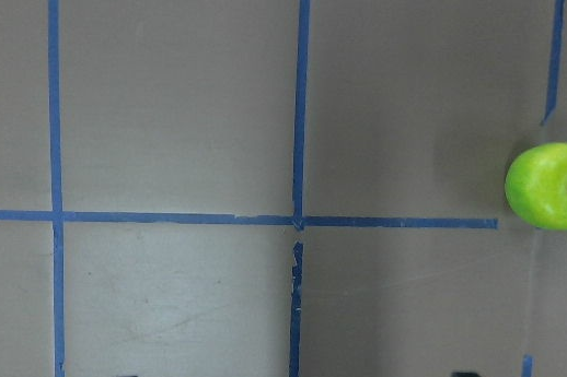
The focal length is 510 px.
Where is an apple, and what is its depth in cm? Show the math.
Location: (552, 181)
Endpoints: (552, 142), (552, 228)
Size in the image = 228 - 142 = 86 px
Real size ≈ 7.8 cm
Distance from the camera = focal length * real size / size in the image = 510 * 7.8 / 86 = 46.3 cm
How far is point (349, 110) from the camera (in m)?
0.495
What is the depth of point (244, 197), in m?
0.503
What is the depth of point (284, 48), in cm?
48.9
